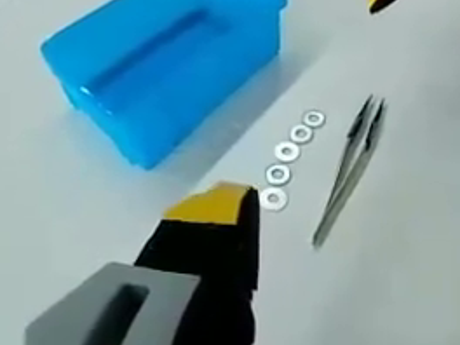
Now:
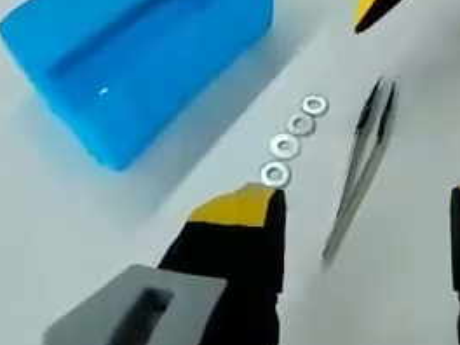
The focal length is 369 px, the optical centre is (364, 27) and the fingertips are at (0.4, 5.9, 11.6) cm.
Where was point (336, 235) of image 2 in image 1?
[325, 227]
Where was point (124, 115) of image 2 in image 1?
[156, 123]
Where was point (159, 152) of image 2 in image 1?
[184, 155]
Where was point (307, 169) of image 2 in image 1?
[305, 171]
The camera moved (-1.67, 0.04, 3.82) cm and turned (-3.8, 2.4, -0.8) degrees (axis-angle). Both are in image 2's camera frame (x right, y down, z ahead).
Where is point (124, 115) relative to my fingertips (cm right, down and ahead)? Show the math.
In image 1: (156, 123)
Lens distortion: too large to triangulate
Depth by eye ≈ 14.3 cm
Right of the camera ≈ -11.2 cm
Down from the camera ≈ 4.1 cm
Offset = (right, down, depth) - fingertips = (-11.2, 4.1, 14.3) - (0.4, 5.9, 11.6) = (-11.6, -1.8, 2.7) cm
Between the fingers? no
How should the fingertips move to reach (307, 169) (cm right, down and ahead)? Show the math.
In image 1: (305, 171)
Lens distortion: noticeable, but triangulation still works here
Without the rotation = (305, 171) rotated by (3.8, -2.4, 0.8) degrees = (289, 144)
Shift in y = 144 - 169 = -25 px
Pixels from centre = 144 - 27 = 117 px
Depth = (focal length · move down - pixels from centre · move ahead) / shift = (369 · 0.04 - 117 · 3.82) / (-25) = (14.76 - 446.94) / (-25) = -432.18 / (-25) = 17.3 cm
Right of the camera ≈ -2.8 cm
Down from the camera ≈ 7.1 cm
Offset = (right, down, depth) - fingertips = (-2.8, 7.1, 17.3) - (0.4, 5.9, 11.6) = (-3.2, 1.2, 5.7) cm
Between the fingers? no
